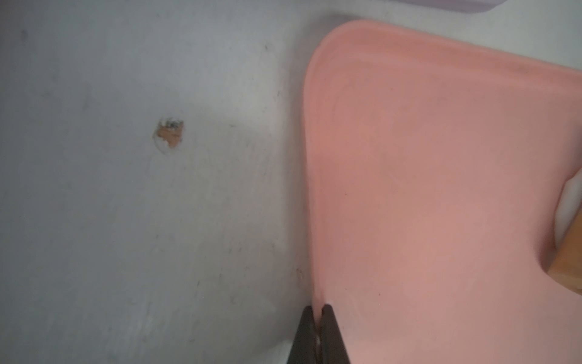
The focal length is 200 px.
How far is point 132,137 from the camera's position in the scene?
0.076 metres

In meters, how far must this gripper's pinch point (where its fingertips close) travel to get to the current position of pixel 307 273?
0.013

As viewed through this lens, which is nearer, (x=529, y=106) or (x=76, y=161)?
(x=76, y=161)

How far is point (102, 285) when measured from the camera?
0.244 feet

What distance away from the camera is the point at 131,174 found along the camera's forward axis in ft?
0.250

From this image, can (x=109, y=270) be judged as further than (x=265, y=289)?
No

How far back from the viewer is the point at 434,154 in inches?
4.68

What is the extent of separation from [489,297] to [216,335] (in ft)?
0.541

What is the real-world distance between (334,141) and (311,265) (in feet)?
0.191

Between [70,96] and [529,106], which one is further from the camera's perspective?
[529,106]

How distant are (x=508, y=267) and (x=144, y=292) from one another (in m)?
0.207

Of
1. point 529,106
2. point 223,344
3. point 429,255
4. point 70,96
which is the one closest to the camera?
point 70,96

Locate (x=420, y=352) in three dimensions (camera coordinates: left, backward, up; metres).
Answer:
(-0.069, -0.116, -0.088)

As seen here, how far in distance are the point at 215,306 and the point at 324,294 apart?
5.2 centimetres

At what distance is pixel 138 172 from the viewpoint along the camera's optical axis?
0.252 ft

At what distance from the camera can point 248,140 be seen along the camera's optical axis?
0.289 ft

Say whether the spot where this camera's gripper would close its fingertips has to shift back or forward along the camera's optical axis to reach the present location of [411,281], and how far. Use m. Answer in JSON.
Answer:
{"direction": "forward", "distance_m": 0.020}

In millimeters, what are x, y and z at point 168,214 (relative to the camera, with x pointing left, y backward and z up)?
(52, -81, -10)

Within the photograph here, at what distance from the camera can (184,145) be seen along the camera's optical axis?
0.081 meters

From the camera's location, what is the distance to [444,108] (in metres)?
0.121

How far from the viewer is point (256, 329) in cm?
9.7

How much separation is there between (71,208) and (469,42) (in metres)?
0.211

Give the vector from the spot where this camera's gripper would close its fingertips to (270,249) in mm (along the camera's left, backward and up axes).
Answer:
(14, -1, 23)

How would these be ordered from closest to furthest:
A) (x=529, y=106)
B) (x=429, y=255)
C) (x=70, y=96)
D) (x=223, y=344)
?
1. (x=70, y=96)
2. (x=223, y=344)
3. (x=429, y=255)
4. (x=529, y=106)

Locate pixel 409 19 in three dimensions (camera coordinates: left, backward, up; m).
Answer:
(-0.059, -0.108, 0.083)

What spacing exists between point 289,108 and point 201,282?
0.264ft

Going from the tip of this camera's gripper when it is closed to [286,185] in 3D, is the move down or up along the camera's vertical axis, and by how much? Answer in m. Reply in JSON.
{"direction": "up", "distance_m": 0.051}
